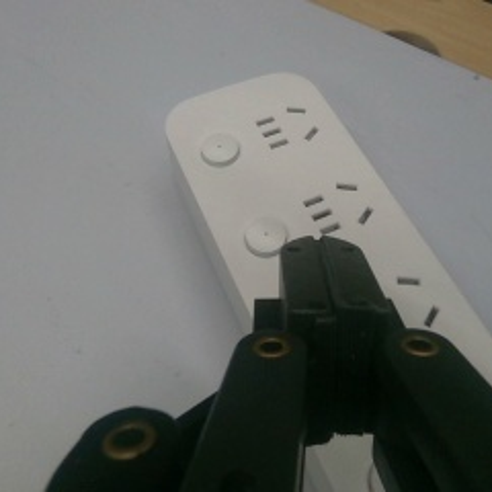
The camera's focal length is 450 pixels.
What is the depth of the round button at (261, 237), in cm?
15.4
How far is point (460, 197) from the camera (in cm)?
20.3
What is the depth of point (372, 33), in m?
0.254
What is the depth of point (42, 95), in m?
0.224
